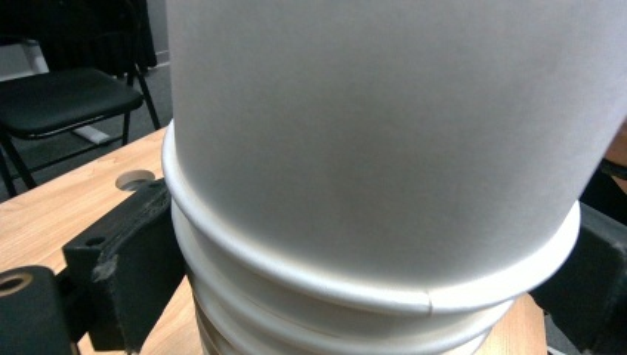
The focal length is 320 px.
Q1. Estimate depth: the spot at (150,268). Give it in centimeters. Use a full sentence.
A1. The spot at (150,268) appears at a camera distance of 7.1 cm.

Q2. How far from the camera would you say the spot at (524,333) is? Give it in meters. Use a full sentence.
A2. The spot at (524,333) is at a depth of 0.314 m.

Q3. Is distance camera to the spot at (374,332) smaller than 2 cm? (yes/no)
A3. No.

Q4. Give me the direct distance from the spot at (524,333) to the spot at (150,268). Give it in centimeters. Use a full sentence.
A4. The direct distance between the spot at (524,333) and the spot at (150,268) works out to 36.9 cm.

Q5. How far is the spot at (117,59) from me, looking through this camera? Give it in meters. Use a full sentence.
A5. From where the picture was taken, the spot at (117,59) is about 1.873 m away.

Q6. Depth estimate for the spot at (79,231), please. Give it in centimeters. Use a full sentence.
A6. The spot at (79,231) is at a depth of 36.5 cm.

